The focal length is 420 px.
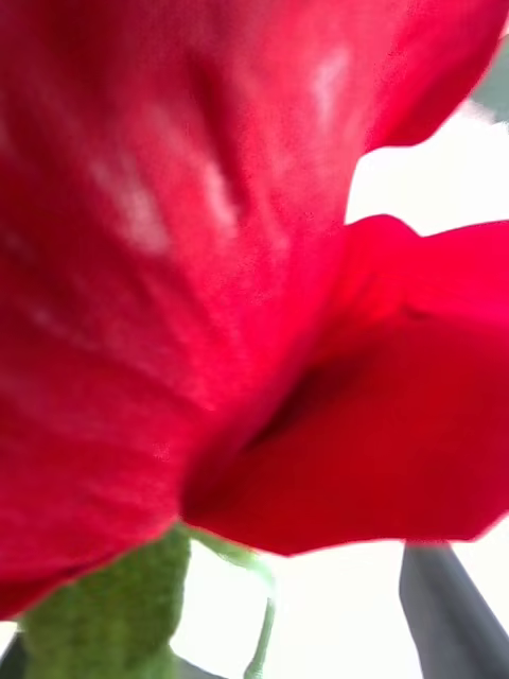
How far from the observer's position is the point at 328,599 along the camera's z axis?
11.0cm

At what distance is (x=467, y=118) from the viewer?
6.2 cm

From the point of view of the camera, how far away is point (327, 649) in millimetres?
121

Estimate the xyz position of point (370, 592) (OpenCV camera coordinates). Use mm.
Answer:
(33, 68, 111)

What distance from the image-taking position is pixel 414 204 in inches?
2.62

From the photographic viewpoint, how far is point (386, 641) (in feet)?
0.40

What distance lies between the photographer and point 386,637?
122 millimetres

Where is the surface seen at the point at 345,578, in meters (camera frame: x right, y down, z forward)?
(0.025, 0.062, 0.107)

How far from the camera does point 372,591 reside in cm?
11.1

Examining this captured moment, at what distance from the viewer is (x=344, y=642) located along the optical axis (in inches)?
4.75

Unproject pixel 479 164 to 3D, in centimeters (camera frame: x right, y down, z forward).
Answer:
(3.6, -2.8, 6.5)

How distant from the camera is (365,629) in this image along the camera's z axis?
11.9 cm
